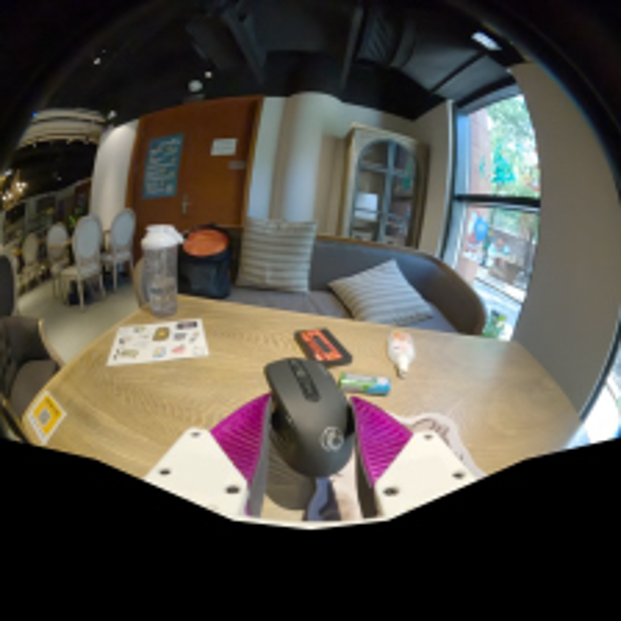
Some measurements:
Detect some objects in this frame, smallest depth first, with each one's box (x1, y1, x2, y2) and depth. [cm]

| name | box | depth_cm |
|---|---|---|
| clear plastic water bottle | [141, 225, 183, 316] | 44.2 |
| sticker sheet | [108, 319, 208, 366] | 44.6 |
| black and orange cassette | [294, 330, 352, 366] | 47.6 |
| white bottle | [388, 330, 416, 377] | 50.3 |
| black and orange bag | [177, 225, 233, 299] | 117.0 |
| gray sofa | [225, 227, 485, 335] | 124.1 |
| striped pillow | [330, 261, 432, 324] | 127.6 |
| striped pillow | [236, 219, 316, 291] | 136.8 |
| glass door cabinet | [341, 125, 424, 247] | 218.6 |
| white chair | [103, 208, 136, 291] | 223.1 |

